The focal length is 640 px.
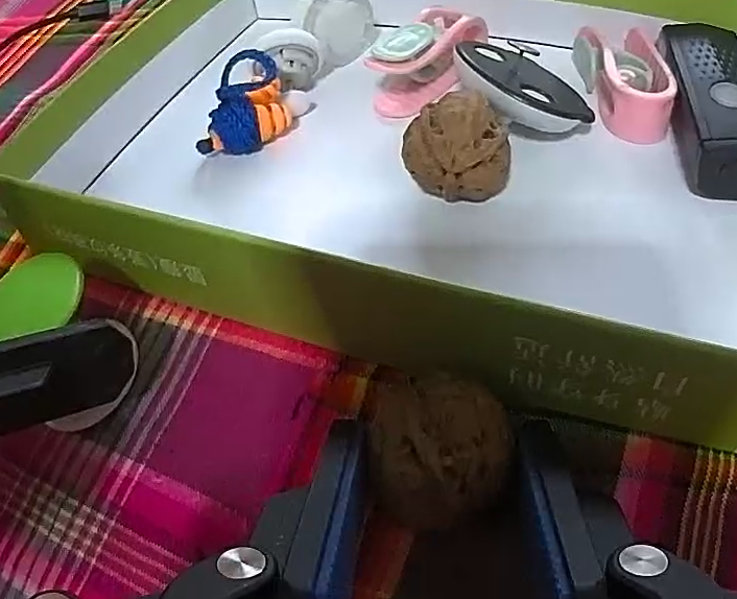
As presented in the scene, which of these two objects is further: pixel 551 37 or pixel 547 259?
pixel 551 37

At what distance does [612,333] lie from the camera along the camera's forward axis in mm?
101

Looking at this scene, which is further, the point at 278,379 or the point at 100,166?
the point at 100,166

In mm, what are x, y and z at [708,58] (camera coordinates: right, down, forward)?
(101, -72, 164)

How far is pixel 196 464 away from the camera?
137mm

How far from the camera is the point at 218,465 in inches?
5.37

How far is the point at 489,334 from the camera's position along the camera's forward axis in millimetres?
116

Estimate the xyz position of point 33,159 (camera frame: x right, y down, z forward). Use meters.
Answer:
(-0.103, -0.041, 0.174)

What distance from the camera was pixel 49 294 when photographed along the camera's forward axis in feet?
0.445

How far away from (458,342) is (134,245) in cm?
8.1

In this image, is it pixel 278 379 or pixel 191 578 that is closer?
pixel 191 578

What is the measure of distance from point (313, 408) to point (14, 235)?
13.3 centimetres

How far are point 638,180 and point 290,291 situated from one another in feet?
0.338

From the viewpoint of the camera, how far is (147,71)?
21.0 cm

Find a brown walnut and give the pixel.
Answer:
(441, 461)

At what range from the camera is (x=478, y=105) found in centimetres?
15.6

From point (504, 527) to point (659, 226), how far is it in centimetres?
9.0

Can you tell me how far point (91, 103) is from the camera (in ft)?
0.626
